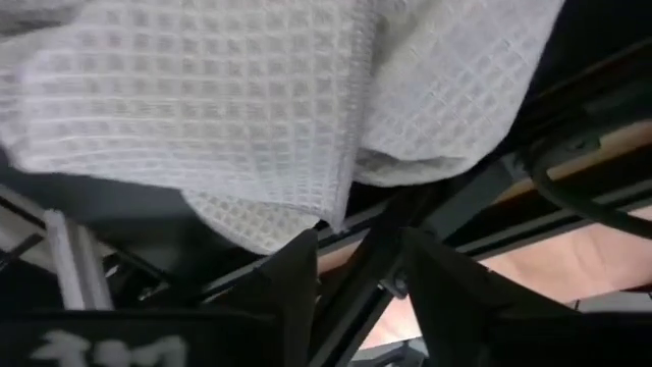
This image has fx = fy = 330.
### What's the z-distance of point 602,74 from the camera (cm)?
around 14 cm

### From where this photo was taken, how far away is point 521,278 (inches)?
around 9 in

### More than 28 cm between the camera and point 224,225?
no

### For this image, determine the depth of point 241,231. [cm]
around 20 cm

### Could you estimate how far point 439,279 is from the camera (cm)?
around 8 cm

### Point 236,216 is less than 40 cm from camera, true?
yes

